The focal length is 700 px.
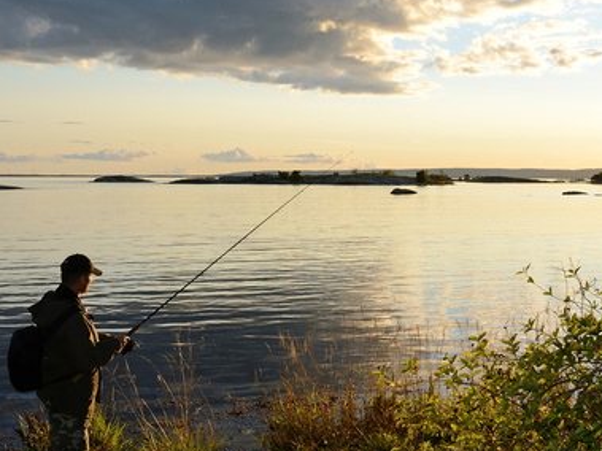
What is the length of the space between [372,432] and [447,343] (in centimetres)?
846

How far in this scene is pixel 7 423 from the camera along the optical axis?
13.0 metres

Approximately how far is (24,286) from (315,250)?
17.5 m

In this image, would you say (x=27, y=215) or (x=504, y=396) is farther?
(x=27, y=215)

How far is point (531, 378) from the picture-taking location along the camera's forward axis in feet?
12.8

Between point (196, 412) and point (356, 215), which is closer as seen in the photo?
point (196, 412)

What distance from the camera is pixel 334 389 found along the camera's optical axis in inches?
525

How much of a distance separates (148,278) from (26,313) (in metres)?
7.51

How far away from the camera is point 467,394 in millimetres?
4615

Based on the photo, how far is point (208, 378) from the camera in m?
15.9

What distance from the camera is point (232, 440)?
11.4m

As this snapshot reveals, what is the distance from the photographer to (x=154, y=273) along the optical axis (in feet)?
107

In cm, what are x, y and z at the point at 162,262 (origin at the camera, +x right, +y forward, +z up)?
(-689, 3648, -184)

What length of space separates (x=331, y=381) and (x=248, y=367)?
324 centimetres

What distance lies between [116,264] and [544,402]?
1332 inches

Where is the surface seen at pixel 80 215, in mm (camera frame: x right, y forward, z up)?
(-22710, 75495, 1181)

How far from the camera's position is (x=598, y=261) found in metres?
35.0

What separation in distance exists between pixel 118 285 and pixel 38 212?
55.5 metres

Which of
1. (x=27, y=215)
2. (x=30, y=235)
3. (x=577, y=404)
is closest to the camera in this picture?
(x=577, y=404)

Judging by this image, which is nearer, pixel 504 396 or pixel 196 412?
pixel 504 396

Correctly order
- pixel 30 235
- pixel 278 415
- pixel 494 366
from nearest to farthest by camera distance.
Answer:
1. pixel 494 366
2. pixel 278 415
3. pixel 30 235

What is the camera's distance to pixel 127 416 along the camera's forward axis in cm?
1276

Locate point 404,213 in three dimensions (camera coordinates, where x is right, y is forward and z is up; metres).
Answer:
(11.47, 77.15, 1.33)
